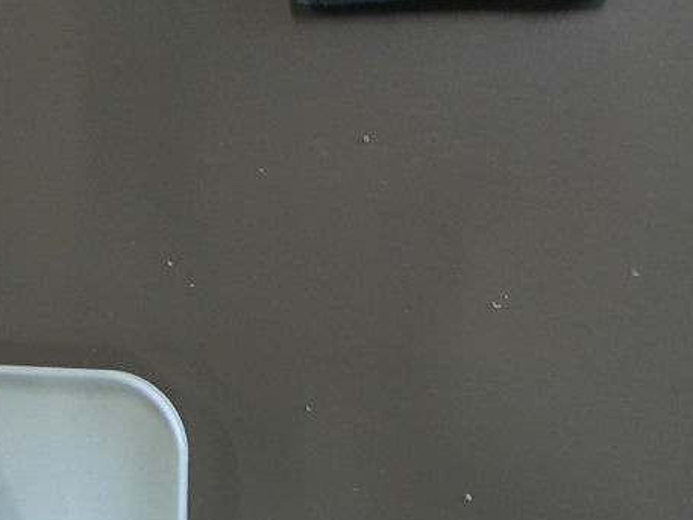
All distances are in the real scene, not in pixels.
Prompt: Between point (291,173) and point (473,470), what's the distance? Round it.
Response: 14 cm

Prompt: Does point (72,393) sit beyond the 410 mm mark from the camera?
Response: No

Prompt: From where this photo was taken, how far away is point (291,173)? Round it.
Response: 29 cm

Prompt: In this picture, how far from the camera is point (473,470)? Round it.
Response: 28 cm

